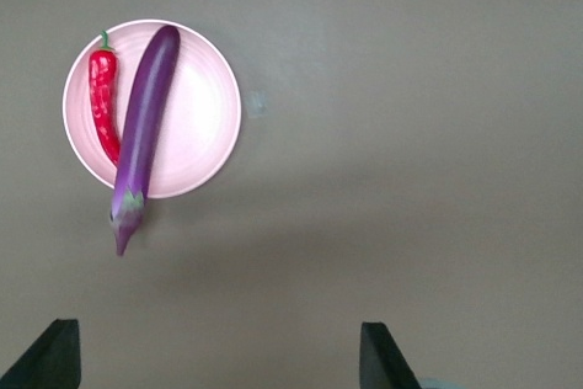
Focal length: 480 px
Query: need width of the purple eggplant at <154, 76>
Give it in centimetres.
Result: 3.8 centimetres.
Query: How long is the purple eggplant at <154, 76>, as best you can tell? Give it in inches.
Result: 9.5 inches.
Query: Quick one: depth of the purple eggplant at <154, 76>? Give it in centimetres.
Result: 51.7 centimetres.
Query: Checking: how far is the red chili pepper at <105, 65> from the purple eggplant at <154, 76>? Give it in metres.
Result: 0.058 metres.
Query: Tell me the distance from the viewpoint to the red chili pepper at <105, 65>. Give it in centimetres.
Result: 52.5 centimetres.
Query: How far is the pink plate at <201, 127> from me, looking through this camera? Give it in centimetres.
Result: 55.3 centimetres.
